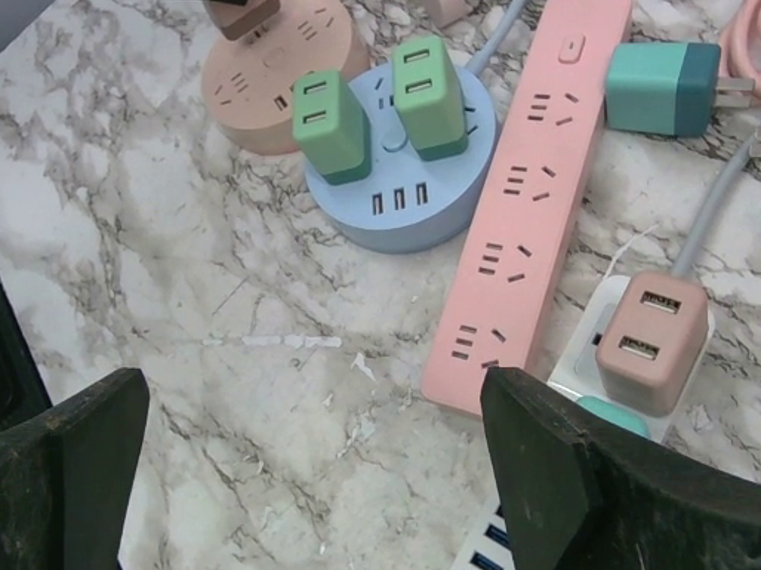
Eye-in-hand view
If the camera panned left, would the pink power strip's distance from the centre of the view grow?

Yes.

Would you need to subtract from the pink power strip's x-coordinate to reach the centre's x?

Yes.

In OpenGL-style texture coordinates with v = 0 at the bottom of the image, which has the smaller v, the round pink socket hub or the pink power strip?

The pink power strip.

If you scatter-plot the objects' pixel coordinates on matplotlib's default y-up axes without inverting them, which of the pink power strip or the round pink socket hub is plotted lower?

The round pink socket hub.

